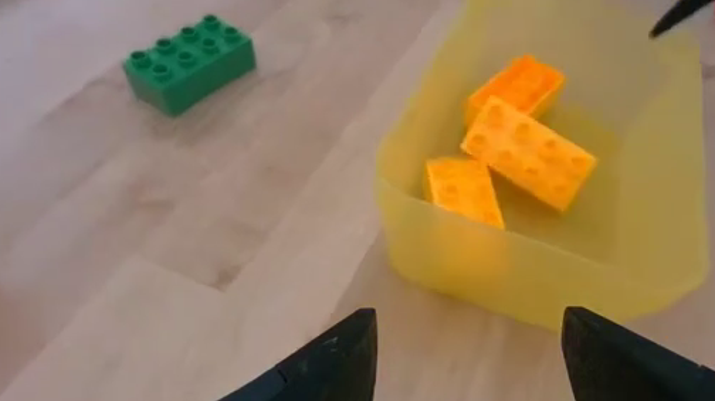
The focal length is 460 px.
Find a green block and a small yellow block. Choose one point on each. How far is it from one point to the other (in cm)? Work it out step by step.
Green block: at (199, 60), depth ≈ 24.8 cm
Small yellow block: at (542, 163), depth ≈ 22.7 cm
Gap across the image ≈ 19.1 cm
Depth gap = 24.8 − 22.7 = 2.1 cm
Total distance = √(gap across the image² + depth gap²) = √(19.1² + 2.1²) = 19.2 cm
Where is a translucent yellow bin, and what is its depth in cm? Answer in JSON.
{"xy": [517, 271], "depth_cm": 18.0}
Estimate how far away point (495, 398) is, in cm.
19.1
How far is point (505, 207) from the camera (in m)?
0.25
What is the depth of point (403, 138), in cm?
19.6
